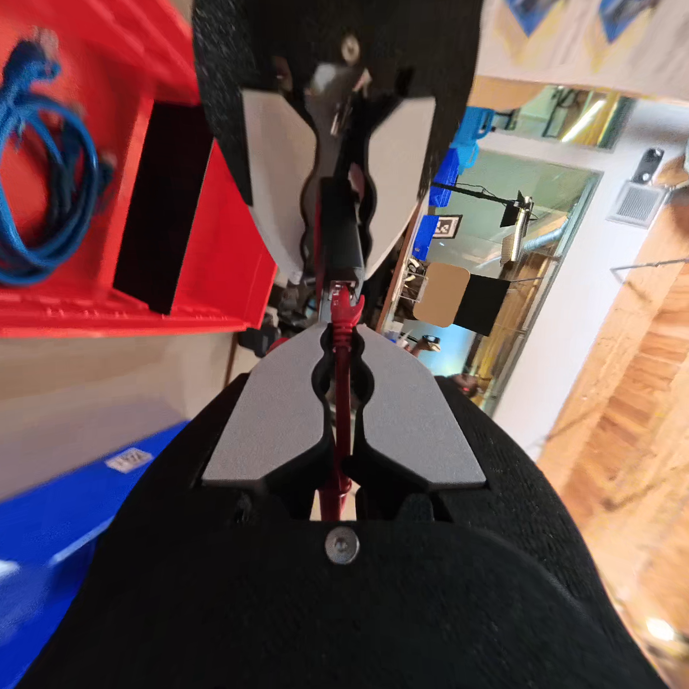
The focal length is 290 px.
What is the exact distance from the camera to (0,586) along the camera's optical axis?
29.5 cm

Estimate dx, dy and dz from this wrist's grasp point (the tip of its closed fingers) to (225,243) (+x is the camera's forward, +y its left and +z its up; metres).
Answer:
(0.269, 0.170, 0.137)

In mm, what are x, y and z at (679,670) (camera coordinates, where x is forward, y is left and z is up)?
(1952, -2262, -2202)

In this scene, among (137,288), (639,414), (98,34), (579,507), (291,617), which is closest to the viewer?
(291,617)

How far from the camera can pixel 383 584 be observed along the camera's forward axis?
45 millimetres

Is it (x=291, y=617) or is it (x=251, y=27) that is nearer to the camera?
(x=291, y=617)

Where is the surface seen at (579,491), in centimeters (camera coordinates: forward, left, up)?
(333.6, -271.1, -169.6)

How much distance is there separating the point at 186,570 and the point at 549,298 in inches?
165.47

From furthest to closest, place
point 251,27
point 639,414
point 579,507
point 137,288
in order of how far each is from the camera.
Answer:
1. point 579,507
2. point 639,414
3. point 137,288
4. point 251,27

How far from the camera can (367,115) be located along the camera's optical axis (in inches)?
4.63

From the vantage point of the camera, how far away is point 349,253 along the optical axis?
12.7 cm

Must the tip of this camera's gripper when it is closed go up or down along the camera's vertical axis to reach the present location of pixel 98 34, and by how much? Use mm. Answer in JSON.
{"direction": "up", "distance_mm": 214}

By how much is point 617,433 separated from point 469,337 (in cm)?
180.2

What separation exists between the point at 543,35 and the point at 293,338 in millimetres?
543

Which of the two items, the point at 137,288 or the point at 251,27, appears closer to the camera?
the point at 251,27

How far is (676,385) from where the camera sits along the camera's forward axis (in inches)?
86.44

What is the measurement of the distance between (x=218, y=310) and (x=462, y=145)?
2.04 m

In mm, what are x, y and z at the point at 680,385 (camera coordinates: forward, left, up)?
(2176, -2529, -309)

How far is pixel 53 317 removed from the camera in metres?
0.19

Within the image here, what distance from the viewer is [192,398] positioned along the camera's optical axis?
49.5 cm

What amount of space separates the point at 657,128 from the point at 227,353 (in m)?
4.62

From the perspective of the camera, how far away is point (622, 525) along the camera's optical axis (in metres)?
2.41

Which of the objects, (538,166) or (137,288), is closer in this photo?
(137,288)

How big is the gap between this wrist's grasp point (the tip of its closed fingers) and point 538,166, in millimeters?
4345

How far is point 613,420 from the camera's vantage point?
3189mm

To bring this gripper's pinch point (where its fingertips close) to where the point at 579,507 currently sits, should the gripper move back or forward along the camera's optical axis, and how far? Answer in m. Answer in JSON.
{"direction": "forward", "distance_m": 3.096}

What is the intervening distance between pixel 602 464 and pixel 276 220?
14.249 ft
